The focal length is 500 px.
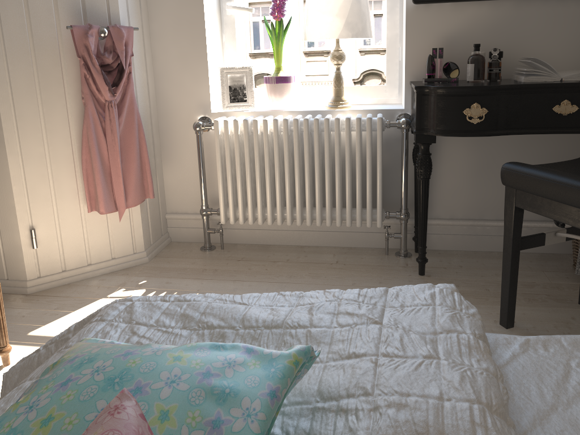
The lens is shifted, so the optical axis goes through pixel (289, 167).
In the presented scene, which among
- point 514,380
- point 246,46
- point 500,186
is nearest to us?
point 514,380

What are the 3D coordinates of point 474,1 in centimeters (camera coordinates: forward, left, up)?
(220, -81, 73)

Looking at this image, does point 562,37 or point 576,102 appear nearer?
point 576,102

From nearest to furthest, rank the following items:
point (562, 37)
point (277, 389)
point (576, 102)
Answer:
point (277, 389) < point (576, 102) < point (562, 37)

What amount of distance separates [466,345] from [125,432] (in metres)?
0.49

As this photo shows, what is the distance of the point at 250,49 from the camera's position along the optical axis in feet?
8.76

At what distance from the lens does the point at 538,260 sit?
2.29 m

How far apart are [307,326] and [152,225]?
1.86 meters

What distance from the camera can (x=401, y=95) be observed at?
2.60 meters

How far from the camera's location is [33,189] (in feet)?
6.91

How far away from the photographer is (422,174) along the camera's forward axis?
2.07 meters

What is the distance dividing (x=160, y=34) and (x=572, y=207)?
1948mm

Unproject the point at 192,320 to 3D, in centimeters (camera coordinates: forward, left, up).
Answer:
(88, 17, -27)

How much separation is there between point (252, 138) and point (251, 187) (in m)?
0.24

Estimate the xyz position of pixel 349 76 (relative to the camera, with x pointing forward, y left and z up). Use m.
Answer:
(2.61, -0.31, 0.48)

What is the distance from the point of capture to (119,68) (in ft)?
7.22

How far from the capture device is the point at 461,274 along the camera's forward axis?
2176 mm

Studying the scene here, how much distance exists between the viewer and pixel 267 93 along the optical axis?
8.23ft

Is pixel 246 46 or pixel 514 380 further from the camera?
pixel 246 46

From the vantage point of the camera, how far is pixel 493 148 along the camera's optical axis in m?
2.32

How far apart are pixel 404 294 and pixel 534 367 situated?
22 cm

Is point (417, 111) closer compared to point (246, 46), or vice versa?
point (417, 111)

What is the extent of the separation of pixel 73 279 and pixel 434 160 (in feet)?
5.73
